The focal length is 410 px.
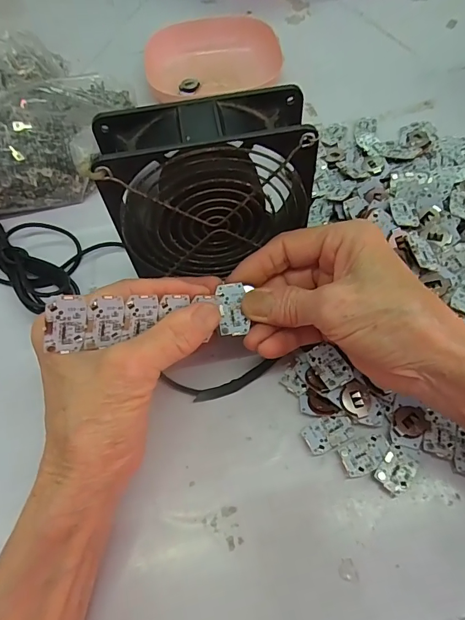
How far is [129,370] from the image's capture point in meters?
0.183

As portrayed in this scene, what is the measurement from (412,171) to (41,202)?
30.3 cm

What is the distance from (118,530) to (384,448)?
154 mm

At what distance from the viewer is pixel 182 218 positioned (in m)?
0.241

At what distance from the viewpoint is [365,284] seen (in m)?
0.195

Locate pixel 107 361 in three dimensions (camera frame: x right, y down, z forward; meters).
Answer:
(-0.057, 0.024, 0.186)

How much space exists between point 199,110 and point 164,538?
230mm

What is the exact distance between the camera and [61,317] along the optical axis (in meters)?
0.184

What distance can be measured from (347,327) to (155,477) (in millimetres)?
139

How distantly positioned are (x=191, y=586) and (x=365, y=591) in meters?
0.088

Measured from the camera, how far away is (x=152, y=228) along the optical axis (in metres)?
0.243

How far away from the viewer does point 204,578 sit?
0.210m

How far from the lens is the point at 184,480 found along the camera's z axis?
9.20 inches

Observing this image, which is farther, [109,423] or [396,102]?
[396,102]

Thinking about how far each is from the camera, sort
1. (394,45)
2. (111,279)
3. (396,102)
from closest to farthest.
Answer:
(111,279)
(396,102)
(394,45)

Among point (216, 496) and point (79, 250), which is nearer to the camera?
point (216, 496)

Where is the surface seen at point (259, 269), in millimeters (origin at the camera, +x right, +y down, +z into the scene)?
(16, -23, 233)

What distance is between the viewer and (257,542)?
217mm

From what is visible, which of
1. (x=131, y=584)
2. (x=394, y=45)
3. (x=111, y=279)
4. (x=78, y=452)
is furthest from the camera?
(x=394, y=45)

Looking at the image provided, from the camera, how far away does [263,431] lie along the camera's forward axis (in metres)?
0.244

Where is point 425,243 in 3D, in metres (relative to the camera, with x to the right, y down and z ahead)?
(0.132, -0.046, 0.276)

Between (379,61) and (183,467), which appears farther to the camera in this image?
(379,61)

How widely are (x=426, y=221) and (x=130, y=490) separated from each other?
26.2 centimetres
